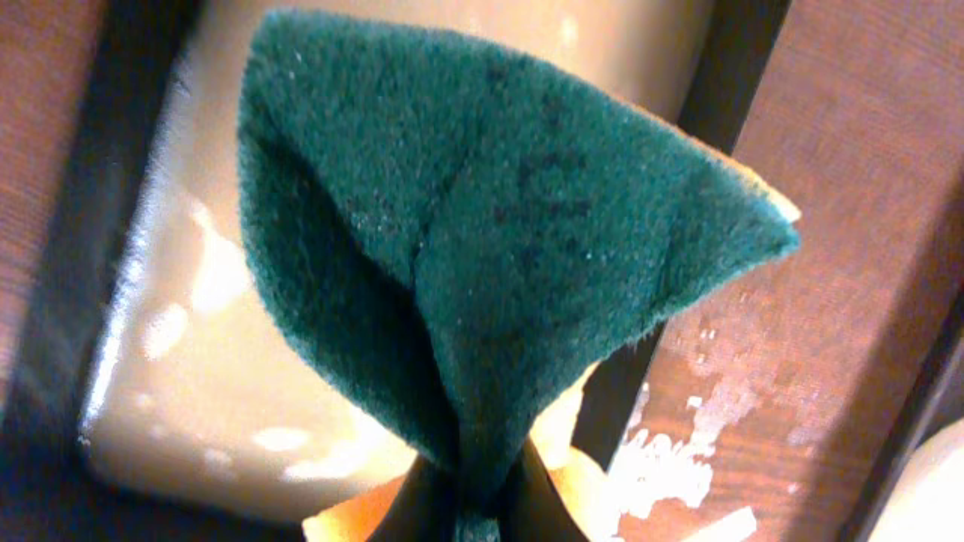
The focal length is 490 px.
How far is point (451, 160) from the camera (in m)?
0.07
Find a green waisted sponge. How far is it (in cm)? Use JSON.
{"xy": [490, 220], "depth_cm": 7.2}
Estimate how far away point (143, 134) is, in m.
0.17
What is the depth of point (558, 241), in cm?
7.3
